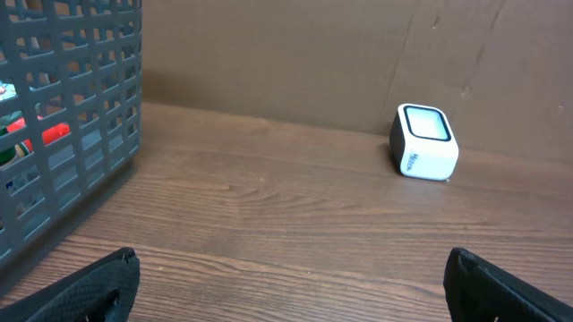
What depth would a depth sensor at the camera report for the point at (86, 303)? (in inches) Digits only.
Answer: 2.8
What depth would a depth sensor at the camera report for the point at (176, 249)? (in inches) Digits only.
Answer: 11.9
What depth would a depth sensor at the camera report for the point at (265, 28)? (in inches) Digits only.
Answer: 21.8
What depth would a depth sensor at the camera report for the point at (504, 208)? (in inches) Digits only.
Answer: 17.5
